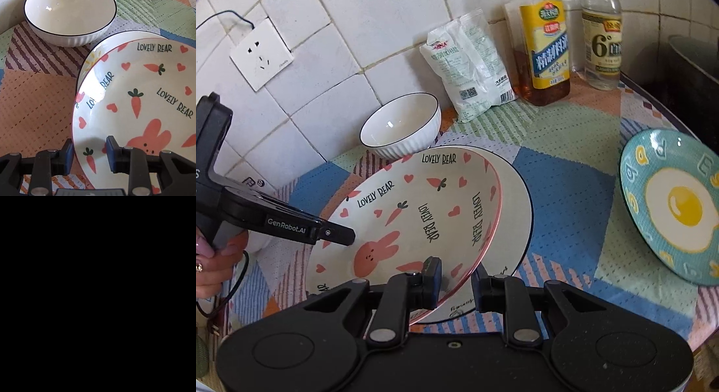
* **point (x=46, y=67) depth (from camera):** 22.8 cm
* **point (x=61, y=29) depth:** 22.8 cm
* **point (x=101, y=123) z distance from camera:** 17.2 cm
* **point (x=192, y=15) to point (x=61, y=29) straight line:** 31.4 cm
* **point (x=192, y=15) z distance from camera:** 33.4 cm
